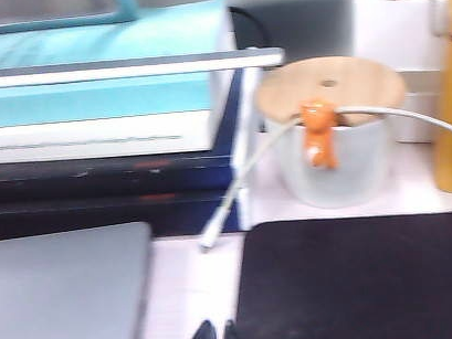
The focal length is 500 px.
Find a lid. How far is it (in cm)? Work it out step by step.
Position in the image: (347, 81)
Opposite edges: (256, 95), (399, 76)
Apparent size = sqrt((399 - 256)**2 + (95 - 76)**2) = 144 px
True size ~ 10.0 cm
Depth = focal length * true size / apparent size = 500 * 10.0 / 144 = 34.7 cm
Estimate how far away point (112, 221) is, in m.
0.34
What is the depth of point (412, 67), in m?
0.38
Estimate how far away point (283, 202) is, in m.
0.37
